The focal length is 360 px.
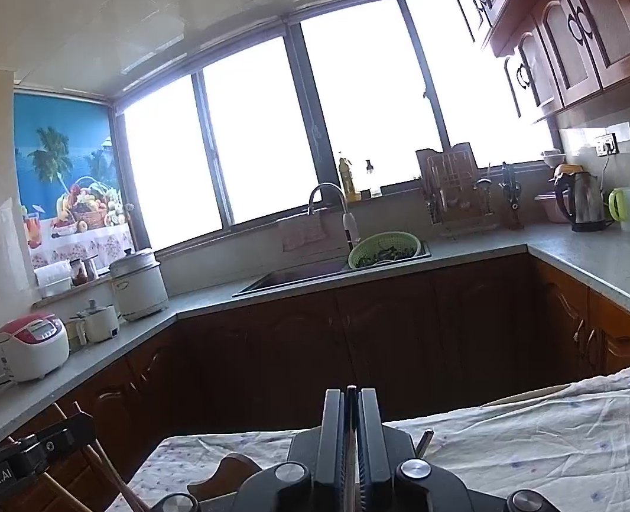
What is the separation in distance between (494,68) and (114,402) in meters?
2.301

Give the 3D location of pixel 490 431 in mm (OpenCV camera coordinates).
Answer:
(207, 203, 358)

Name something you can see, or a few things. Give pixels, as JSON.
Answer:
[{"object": "thin dark flat utensil", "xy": [350, 491]}]

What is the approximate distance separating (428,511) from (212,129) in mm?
2358

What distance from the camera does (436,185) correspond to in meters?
1.524

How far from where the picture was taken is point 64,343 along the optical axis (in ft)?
3.492

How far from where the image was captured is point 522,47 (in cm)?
119.7

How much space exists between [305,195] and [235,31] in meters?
1.184

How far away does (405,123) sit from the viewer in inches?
73.39

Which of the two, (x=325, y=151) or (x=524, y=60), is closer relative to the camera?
(x=524, y=60)

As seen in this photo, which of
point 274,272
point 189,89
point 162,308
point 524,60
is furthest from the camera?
point 189,89

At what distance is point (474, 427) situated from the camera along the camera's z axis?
0.375 meters

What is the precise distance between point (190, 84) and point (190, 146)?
17.07 inches

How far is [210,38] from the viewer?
1.970 m

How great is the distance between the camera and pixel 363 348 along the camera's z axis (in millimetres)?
1315

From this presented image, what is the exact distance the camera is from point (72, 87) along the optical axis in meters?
1.795

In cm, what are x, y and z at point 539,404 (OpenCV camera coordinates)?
(28.4, 18.1, 36.9)

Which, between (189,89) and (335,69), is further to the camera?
(189,89)
